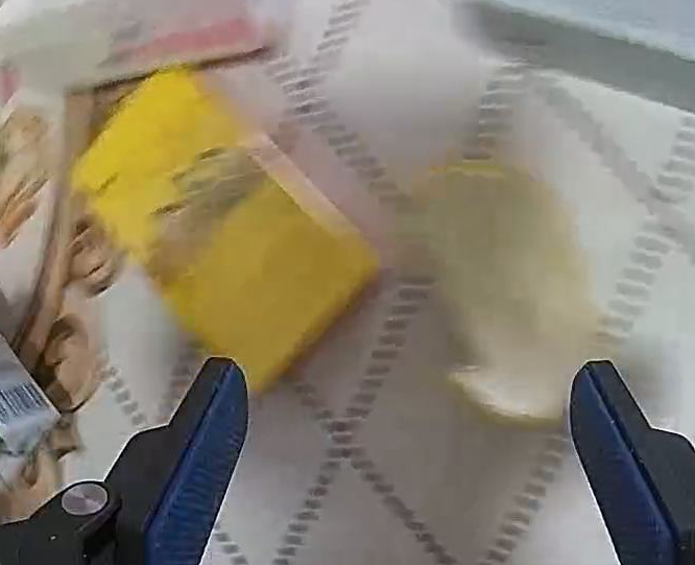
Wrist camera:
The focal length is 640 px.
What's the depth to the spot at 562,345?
Roughly 0.153m from the viewpoint.
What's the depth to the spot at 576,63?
Roughly 0.157m from the viewpoint.
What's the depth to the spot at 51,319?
Roughly 0.212m from the viewpoint.
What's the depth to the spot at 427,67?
Roughly 0.177m from the viewpoint.
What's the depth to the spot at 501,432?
Roughly 0.168m from the viewpoint.
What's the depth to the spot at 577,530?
Roughly 0.160m from the viewpoint.
